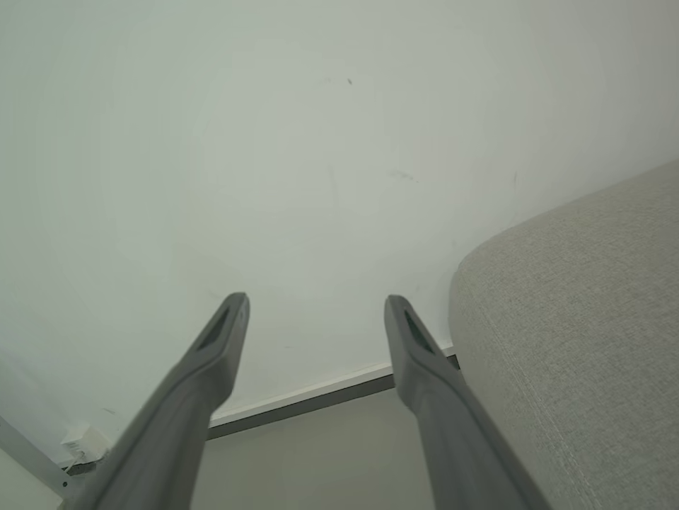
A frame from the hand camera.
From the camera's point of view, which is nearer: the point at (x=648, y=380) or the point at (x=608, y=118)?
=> point at (x=648, y=380)
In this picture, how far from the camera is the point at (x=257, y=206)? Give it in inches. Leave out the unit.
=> 24.3
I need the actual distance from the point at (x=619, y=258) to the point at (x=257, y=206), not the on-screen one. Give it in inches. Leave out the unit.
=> 19.9
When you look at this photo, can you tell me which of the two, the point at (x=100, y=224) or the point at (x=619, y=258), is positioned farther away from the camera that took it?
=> point at (x=100, y=224)
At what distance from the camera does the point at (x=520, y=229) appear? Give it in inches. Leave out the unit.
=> 17.7
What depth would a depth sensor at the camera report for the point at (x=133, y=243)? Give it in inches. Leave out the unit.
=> 25.8
